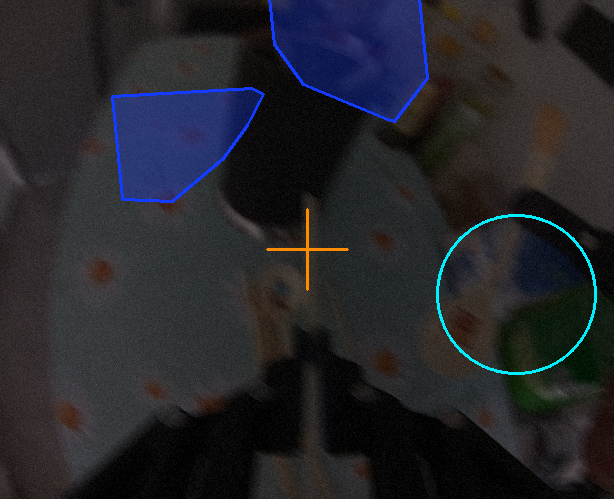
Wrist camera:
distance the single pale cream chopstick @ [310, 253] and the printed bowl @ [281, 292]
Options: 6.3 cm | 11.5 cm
11.5 cm
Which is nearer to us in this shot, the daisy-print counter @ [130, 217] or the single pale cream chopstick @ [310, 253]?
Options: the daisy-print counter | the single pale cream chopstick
the single pale cream chopstick
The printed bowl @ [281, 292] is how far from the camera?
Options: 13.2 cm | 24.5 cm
24.5 cm
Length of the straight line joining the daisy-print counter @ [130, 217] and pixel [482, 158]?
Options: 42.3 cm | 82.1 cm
42.3 cm
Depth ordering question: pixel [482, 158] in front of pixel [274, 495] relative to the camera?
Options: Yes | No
No
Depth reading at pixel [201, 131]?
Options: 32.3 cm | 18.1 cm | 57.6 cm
32.3 cm
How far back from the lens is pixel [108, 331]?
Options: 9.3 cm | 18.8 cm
18.8 cm
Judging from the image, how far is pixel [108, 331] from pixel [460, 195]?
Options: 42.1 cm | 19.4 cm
42.1 cm
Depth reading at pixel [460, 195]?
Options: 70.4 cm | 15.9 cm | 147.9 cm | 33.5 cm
33.5 cm
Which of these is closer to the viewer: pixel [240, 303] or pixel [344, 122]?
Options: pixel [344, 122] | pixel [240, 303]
pixel [344, 122]
